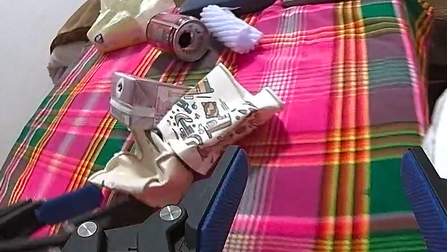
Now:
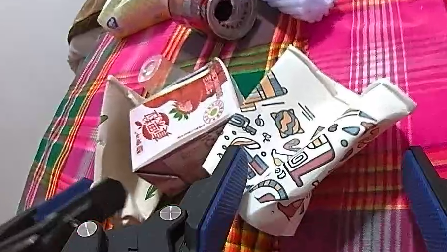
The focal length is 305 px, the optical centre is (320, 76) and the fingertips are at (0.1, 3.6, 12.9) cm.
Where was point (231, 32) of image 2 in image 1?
[188, 56]
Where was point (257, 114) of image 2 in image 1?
[193, 101]
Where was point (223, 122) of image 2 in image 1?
[172, 104]
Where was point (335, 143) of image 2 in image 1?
[233, 117]
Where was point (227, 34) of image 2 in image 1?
[186, 57]
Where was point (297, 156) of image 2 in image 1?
[208, 126]
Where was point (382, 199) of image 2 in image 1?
[260, 160]
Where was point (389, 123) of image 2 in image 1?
[267, 112]
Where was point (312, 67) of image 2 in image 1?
[231, 78]
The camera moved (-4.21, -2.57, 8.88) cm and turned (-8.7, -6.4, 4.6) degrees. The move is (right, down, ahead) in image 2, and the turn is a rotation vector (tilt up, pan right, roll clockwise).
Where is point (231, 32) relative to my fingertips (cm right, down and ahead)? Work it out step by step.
Match in image 1: (188, 56)
Lens distortion: large, but it mostly cancels out here
Without the rotation = (188, 56) rotated by (8.7, 6.4, -4.6) degrees = (222, 20)
Disparity in y = 20 - 32 = -12 px
Pixels from centre = 20 - 76 = -56 px
Depth = (focal length · move down - pixels from centre · move ahead) / disparity = (305 · (-2.57) - (-56) · 8.88) / (-12) = (-783.85 - (-497.28)) / (-12) = -286.57 / (-12) = 23.9 cm
Right of the camera ≈ -7.2 cm
Down from the camera ≈ -3.6 cm
From the fingertips = (right, down, depth) - fingertips = (-7.2, -3.6, 23.9) - (0.1, 3.6, 12.9) = (-7.3, -7.2, 11.0) cm
Between the fingers? no
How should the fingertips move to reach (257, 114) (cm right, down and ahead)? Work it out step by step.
Match in image 1: (193, 101)
Lens distortion: small
Without the rotation = (193, 101) rotated by (8.7, 6.4, -4.6) degrees = (232, 63)
Disparity in y = 63 - 114 = -51 px
Pixels from centre = 63 - 76 = -13 px
Depth = (focal length · move down - pixels from centre · move ahead) / disparity = (305 · (-2.57) - (-13) · 8.88) / (-51) = (-783.85 - (-115.44)) / (-51) = -668.41 / (-51) = 13.1 cm
Right of the camera = (x - centre x) · depth / focal length = (257 - 320) · 13.1 / 305 = -2.7 cm
Down from the camera = (y - centre y) · depth / focal length = (114 - 76) · 13.1 / 305 = 1.6 cm
From the fingertips = (right, down, depth) - fingertips = (-2.7, 1.6, 13.1) - (0.1, 3.6, 12.9) = (-2.8, -2.0, 0.2) cm
Between the fingers? no
